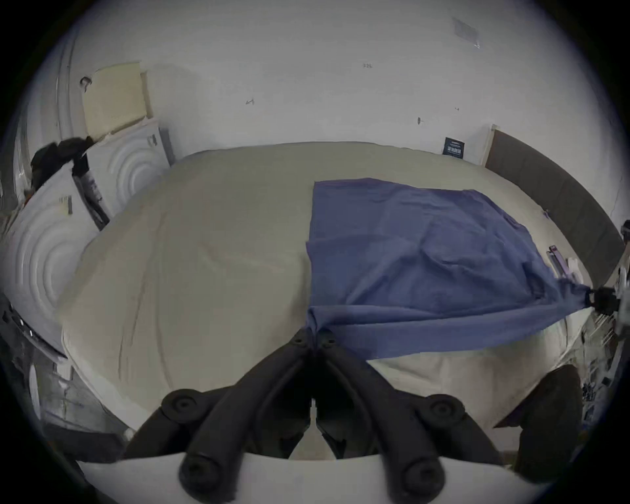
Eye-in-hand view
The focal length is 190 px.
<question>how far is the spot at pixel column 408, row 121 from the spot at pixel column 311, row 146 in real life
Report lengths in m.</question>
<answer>Around 0.620 meters.</answer>
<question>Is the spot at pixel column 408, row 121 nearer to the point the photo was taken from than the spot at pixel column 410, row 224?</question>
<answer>No.</answer>
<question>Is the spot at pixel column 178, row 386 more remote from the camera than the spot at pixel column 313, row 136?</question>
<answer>No.</answer>
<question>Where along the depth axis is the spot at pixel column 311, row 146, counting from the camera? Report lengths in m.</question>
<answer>Depth: 0.819 meters.</answer>
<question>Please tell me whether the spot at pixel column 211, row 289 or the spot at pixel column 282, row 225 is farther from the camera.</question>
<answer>That's the spot at pixel column 282, row 225.</answer>
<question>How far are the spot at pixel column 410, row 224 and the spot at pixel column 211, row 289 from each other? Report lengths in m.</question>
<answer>Close to 0.350 meters.</answer>
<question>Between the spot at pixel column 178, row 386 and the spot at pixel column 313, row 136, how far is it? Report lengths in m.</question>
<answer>roughly 1.149 meters</answer>
